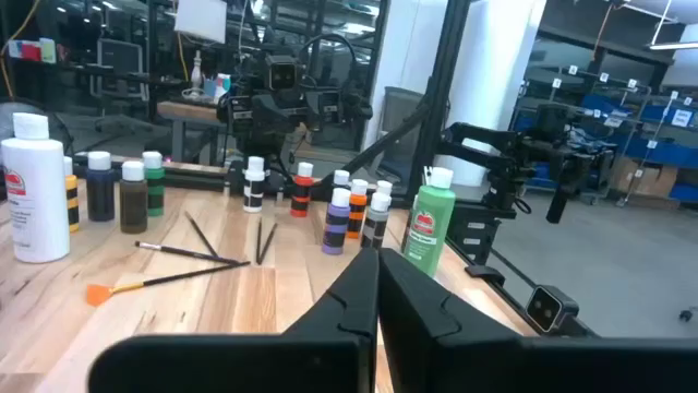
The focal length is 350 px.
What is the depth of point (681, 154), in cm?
484.7
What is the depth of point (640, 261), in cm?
325.4
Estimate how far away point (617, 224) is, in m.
4.368
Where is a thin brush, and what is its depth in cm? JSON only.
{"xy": [100, 293], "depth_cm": 36.9}
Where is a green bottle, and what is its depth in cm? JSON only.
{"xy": [432, 211], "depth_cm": 46.5}
